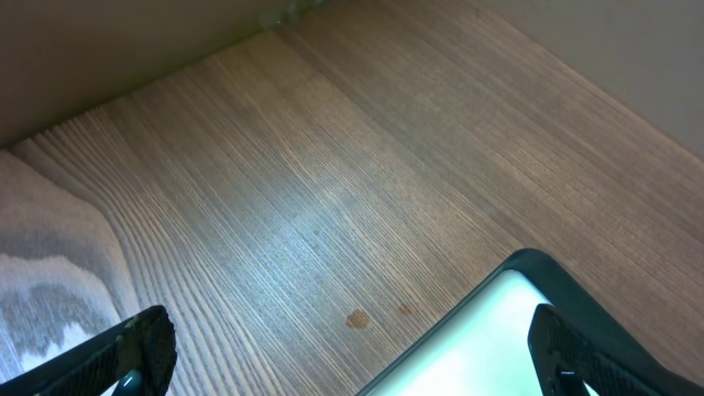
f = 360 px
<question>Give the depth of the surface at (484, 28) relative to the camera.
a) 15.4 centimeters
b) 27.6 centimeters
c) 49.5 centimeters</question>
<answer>c) 49.5 centimeters</answer>
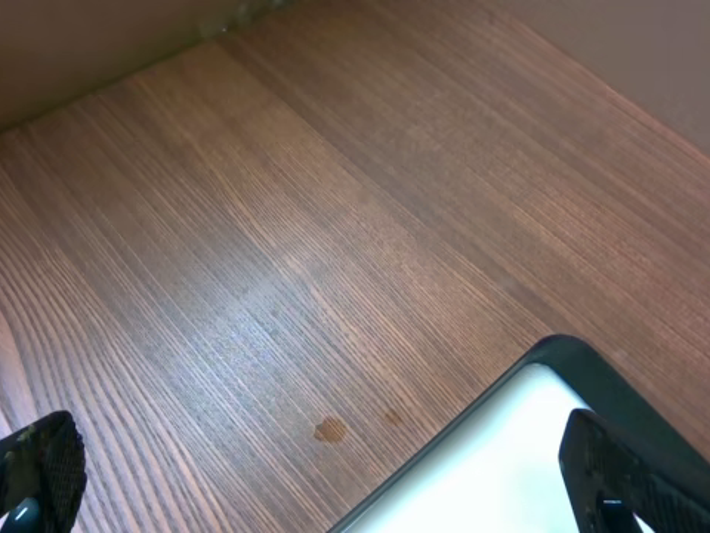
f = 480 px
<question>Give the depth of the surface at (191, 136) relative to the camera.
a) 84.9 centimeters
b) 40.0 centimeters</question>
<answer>b) 40.0 centimeters</answer>
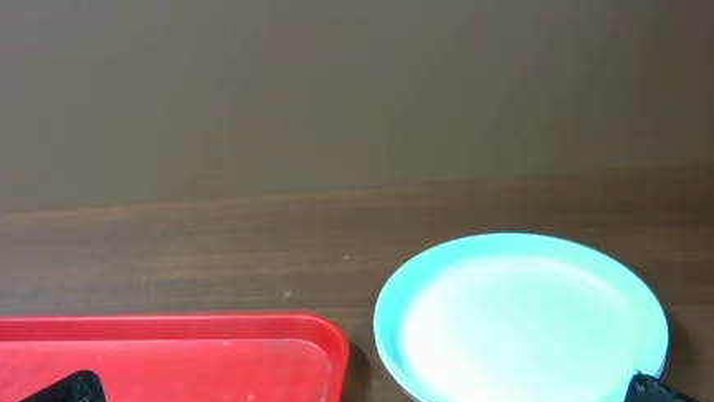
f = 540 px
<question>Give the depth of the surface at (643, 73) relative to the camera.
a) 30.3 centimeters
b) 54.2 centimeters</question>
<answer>b) 54.2 centimeters</answer>
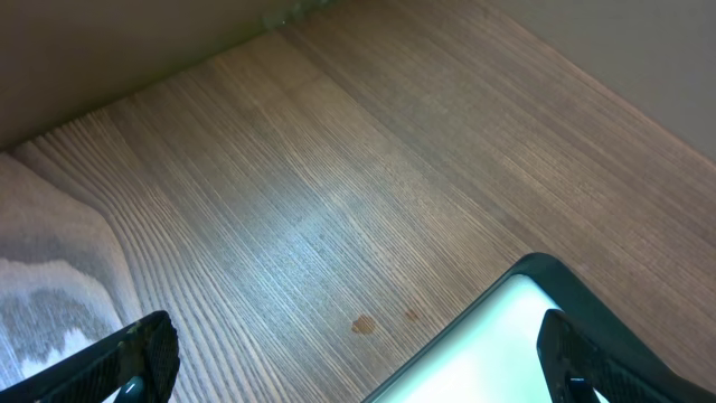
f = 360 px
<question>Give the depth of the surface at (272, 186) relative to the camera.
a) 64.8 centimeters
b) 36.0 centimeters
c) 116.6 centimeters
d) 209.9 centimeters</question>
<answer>b) 36.0 centimeters</answer>
